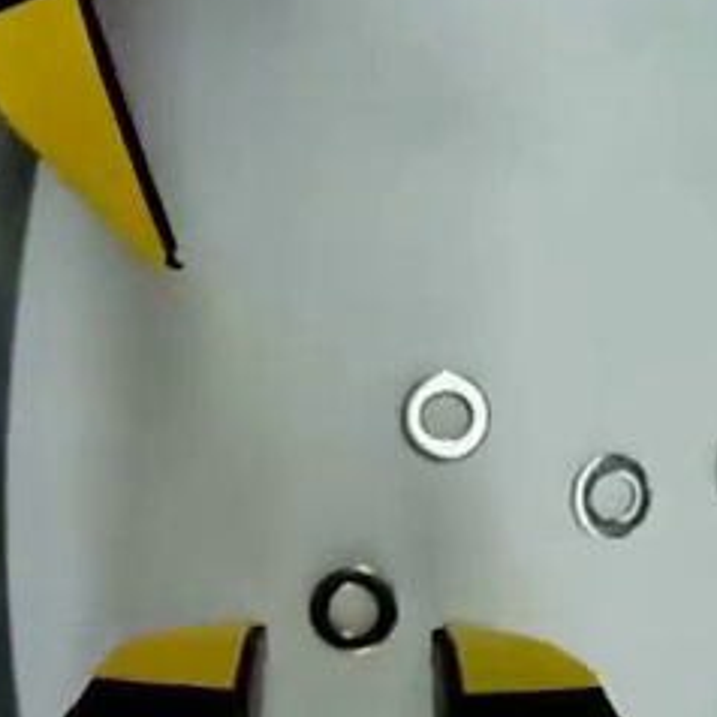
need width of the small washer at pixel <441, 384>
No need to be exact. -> Around 19mm
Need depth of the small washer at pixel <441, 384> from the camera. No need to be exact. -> Around 138mm
